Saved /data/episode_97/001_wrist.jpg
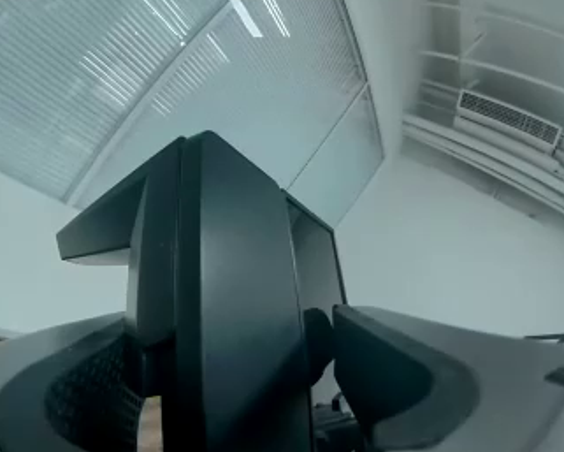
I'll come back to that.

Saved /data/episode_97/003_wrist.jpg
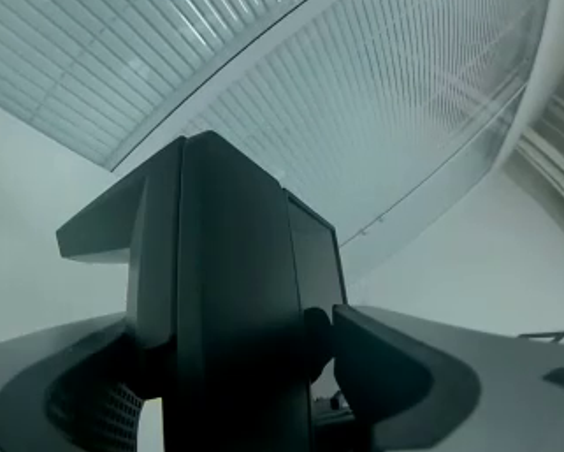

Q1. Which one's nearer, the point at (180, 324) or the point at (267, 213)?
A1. the point at (180, 324)

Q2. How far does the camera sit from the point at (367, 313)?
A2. 4.3 in

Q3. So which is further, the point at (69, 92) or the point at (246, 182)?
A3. the point at (69, 92)

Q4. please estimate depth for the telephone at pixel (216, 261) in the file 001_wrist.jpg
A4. 3.6 in

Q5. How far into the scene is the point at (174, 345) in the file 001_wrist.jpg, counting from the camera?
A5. 3.1 in

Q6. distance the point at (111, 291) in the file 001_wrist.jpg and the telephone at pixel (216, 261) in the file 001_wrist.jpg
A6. 30.9 in

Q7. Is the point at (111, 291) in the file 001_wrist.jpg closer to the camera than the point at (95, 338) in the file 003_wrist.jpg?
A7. no

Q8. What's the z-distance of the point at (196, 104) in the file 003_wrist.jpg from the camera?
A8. 14.4 in

